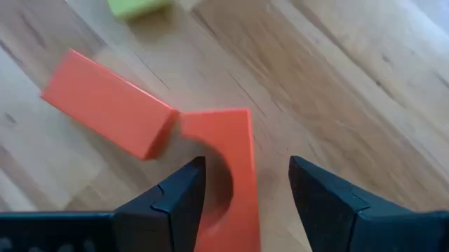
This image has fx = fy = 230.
1. what length is the red rectangular block
Tell me briefly.
Around 6.3 centimetres long.
2. For a 3.9 centimetres opening, is the red rectangular block narrow enough? Return a boolean.
True
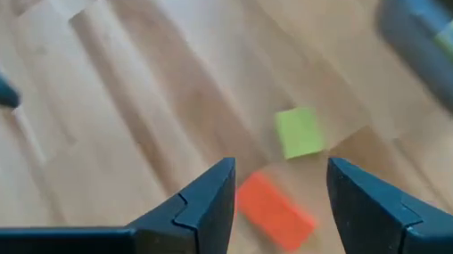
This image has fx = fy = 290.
3. what length is the red block at column 273, row 212
Tell me briefly.
Around 6.2 centimetres long.
4. For a 7.7 centimetres opening, is the red block at column 273, row 212 narrow enough? Return a boolean.
True
